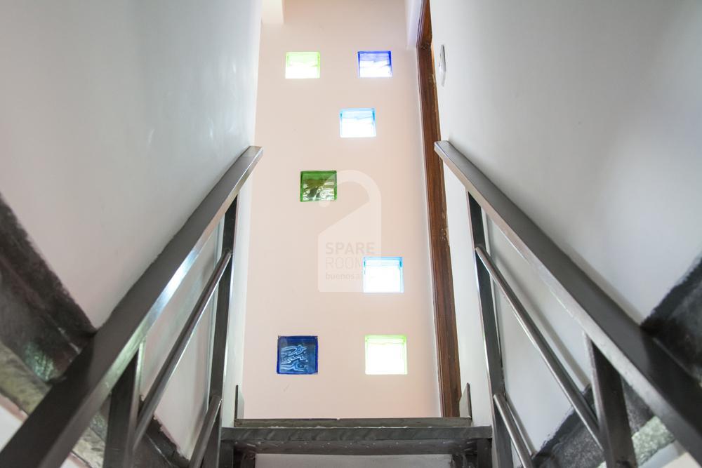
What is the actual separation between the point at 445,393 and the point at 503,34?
2.07 metres

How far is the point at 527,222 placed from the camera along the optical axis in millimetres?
1354

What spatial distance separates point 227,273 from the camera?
6.04 feet

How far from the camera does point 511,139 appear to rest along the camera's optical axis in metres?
1.55

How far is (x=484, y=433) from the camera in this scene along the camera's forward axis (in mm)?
1685

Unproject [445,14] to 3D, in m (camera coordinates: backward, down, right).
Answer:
(-2.40, -0.92, 0.40)

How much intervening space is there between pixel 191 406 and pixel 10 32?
105 cm

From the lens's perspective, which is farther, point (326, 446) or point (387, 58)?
point (387, 58)

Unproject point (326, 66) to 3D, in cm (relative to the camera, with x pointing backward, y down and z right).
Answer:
(-410, -120, -18)

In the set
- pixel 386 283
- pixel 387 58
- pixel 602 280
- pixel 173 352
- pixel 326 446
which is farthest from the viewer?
pixel 387 58

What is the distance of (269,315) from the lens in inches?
135

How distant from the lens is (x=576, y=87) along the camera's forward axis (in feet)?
3.76

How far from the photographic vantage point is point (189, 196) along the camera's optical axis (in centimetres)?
147

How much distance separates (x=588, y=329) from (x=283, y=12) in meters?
3.84

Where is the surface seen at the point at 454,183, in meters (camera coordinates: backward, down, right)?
(-2.24, -0.20, 0.41)

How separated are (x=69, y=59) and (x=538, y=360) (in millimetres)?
1179

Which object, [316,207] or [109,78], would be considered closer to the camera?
[109,78]

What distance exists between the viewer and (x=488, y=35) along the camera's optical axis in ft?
5.77

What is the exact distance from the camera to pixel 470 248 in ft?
6.48

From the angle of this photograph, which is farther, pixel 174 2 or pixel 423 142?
pixel 423 142

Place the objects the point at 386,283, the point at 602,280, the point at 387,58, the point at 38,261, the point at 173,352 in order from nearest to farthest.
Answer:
1. the point at 38,261
2. the point at 602,280
3. the point at 173,352
4. the point at 386,283
5. the point at 387,58

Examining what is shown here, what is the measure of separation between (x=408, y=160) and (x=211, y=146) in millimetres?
2271

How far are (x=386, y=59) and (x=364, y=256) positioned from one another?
60.1 inches
